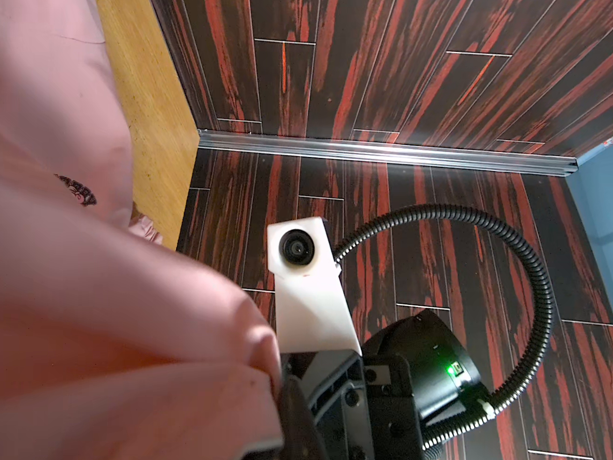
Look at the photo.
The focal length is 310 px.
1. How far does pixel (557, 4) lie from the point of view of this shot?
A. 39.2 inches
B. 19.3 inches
B
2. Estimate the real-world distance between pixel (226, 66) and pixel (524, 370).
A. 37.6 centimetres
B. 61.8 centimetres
B
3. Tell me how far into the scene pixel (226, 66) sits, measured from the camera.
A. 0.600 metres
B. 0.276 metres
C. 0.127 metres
A
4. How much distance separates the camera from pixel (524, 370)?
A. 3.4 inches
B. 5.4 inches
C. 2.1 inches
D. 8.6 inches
D
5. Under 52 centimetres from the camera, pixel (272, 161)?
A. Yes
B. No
B
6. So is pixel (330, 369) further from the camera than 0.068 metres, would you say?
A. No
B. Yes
B
